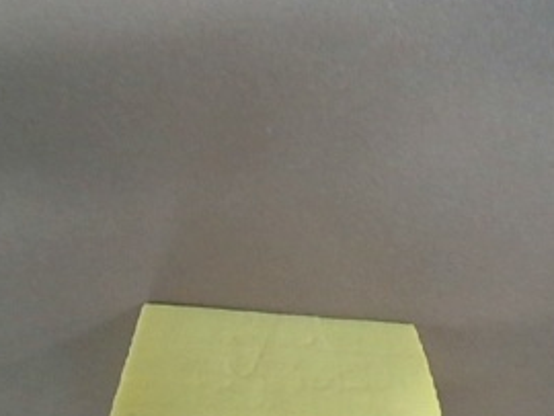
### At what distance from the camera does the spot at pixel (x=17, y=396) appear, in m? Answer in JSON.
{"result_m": 0.185}

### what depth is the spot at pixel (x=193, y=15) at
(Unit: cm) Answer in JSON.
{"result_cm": 16.0}

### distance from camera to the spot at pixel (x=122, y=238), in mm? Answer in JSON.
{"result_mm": 174}

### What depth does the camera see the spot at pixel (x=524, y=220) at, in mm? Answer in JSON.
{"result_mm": 174}

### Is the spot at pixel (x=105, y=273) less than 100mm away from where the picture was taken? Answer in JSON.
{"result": false}

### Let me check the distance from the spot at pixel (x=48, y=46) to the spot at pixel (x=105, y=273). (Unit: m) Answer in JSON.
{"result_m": 0.050}

